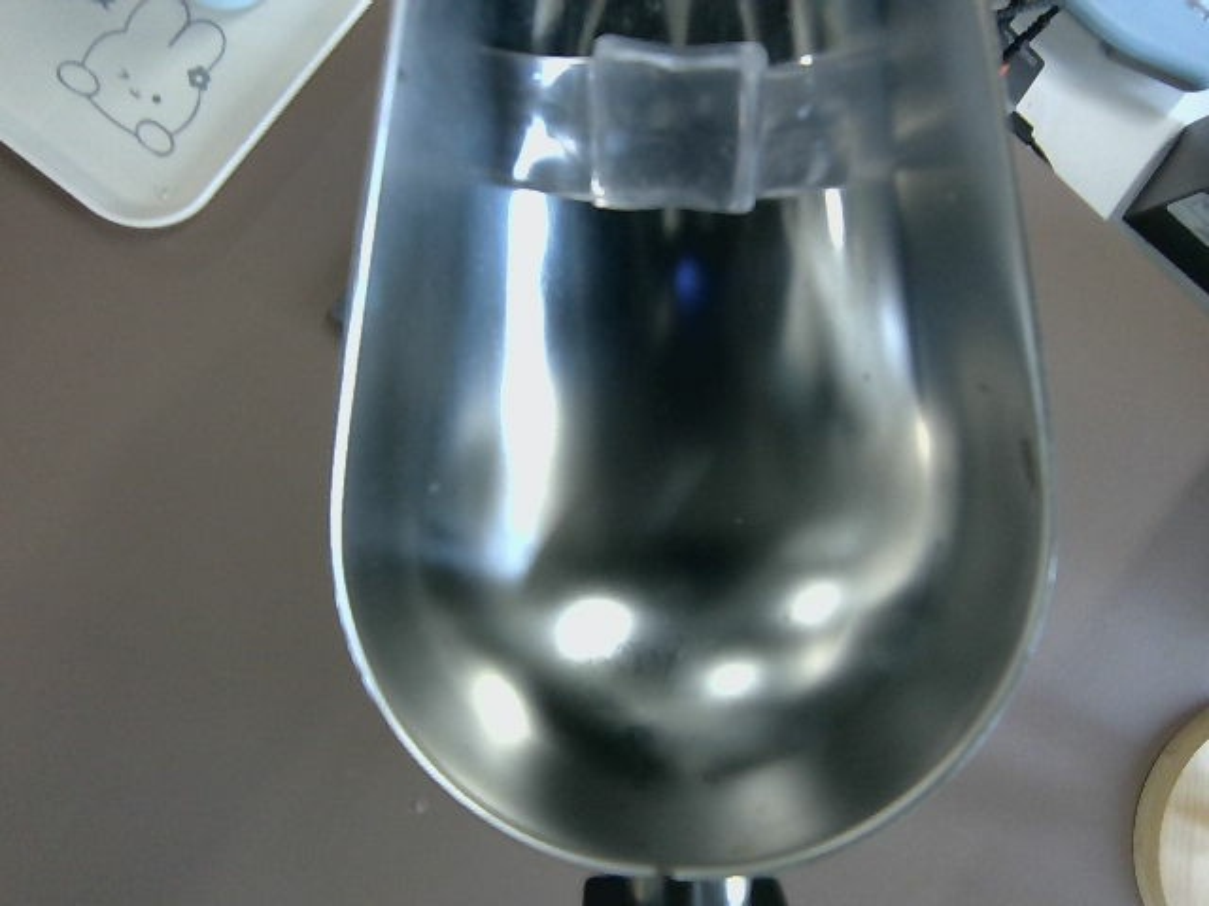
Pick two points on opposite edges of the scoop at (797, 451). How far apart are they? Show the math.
Actual size ≈ 15.0 cm
Edge pixels: (337, 451), (1047, 451)
Size in pixels = 1047 − 337 = 710 px
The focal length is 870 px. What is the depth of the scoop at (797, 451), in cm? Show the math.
Distance = focal length × actual size ÷ size in pixels = 870 × 15.0 ÷ 710 = 18.4 cm
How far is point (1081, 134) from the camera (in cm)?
46.9
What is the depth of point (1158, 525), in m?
0.45
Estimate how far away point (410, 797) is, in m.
0.40
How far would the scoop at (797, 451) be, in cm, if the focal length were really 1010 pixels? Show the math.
Distance = focal length × actual size ÷ size in pixels = 1010 × 15.0 ÷ 710 = 21.3 cm
